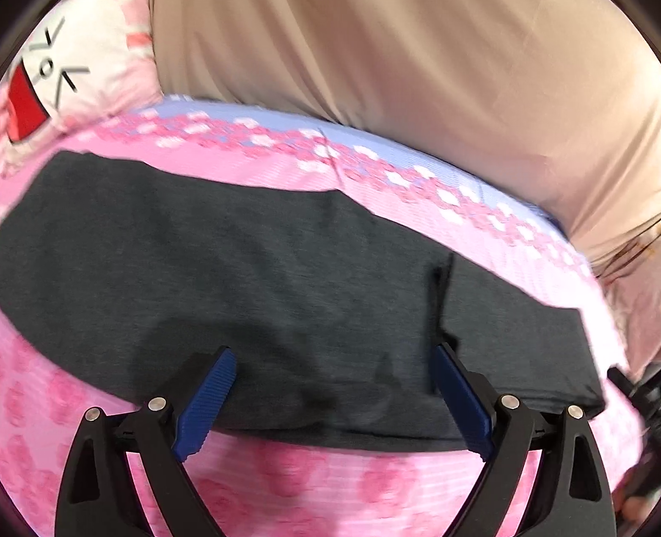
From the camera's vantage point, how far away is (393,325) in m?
0.171

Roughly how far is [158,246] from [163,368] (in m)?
0.080

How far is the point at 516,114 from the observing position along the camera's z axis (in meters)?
0.293

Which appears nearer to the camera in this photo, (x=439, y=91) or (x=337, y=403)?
(x=337, y=403)

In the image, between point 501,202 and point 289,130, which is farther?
point 501,202

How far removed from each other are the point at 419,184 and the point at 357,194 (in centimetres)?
13.2

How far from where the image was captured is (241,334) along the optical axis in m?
0.132

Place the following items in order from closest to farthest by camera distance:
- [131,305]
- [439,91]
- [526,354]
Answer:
1. [131,305]
2. [526,354]
3. [439,91]

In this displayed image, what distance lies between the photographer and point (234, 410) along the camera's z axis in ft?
0.344

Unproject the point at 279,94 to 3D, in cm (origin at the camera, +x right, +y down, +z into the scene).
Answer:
(-9.4, -31.7, 39.3)

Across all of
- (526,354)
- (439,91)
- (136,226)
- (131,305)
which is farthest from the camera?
(439,91)

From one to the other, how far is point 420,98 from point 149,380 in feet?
1.532

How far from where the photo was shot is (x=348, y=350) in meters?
0.149

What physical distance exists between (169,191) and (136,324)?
11.1 cm

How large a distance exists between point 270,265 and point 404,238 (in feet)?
0.419

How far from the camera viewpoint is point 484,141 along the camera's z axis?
0.366m

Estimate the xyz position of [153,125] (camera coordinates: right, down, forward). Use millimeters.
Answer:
(-276, -227, 294)

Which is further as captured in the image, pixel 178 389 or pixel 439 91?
pixel 439 91

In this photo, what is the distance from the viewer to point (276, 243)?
183 mm

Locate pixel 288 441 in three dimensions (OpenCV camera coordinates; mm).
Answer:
(-21, 85, 107)

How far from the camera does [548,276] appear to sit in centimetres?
32.9

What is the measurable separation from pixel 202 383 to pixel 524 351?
0.854 feet

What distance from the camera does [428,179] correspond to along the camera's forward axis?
387 millimetres
